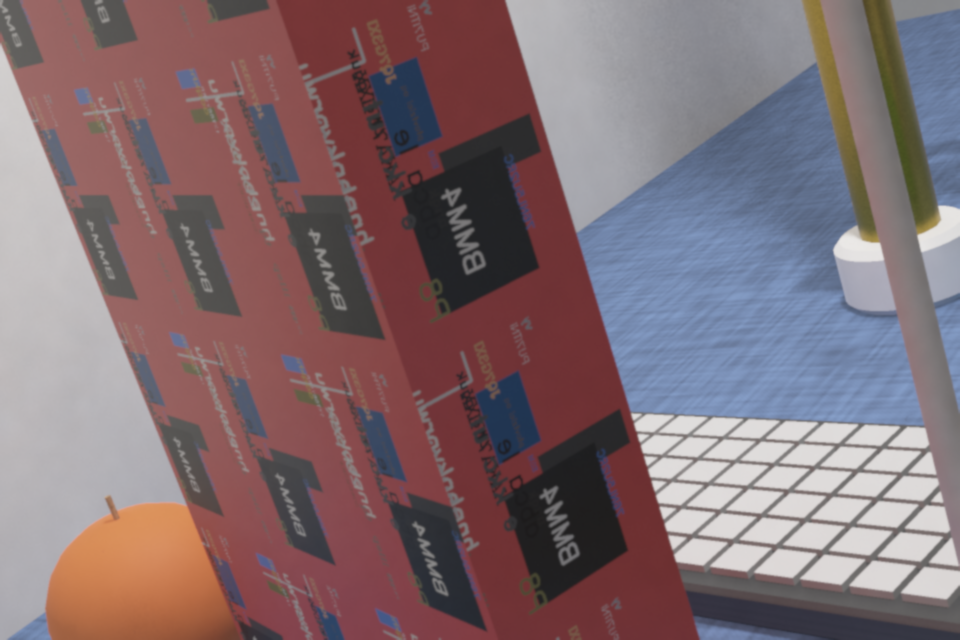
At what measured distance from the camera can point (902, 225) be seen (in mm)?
398

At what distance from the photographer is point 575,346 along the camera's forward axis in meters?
0.360

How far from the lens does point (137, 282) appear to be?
45.7 centimetres

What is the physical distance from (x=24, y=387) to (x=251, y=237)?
15.72 inches

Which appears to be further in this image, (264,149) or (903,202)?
(903,202)

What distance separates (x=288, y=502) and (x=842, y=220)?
58.6cm

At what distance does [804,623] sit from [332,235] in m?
0.247

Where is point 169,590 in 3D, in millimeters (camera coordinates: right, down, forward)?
(-118, 102, 567)

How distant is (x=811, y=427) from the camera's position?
61.6 centimetres

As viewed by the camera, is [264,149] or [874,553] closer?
[264,149]

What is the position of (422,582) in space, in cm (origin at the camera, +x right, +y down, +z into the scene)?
(-1.4, 6.6, 37.6)

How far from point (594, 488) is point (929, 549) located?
0.594 feet

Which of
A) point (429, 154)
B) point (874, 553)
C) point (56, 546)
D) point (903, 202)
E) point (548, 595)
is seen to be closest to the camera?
point (429, 154)

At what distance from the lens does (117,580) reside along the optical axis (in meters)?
0.567

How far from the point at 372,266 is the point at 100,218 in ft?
0.532

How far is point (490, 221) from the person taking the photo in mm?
344

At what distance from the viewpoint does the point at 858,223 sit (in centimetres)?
76.4

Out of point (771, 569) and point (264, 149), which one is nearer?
point (264, 149)

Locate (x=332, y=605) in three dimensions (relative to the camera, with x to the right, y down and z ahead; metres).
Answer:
(-0.043, 0.083, 0.436)

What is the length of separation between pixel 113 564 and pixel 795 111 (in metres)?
0.849

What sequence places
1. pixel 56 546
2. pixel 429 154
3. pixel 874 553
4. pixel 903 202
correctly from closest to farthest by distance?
pixel 429 154, pixel 903 202, pixel 874 553, pixel 56 546

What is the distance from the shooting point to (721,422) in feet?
2.132

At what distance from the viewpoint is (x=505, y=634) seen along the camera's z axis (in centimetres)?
35.5
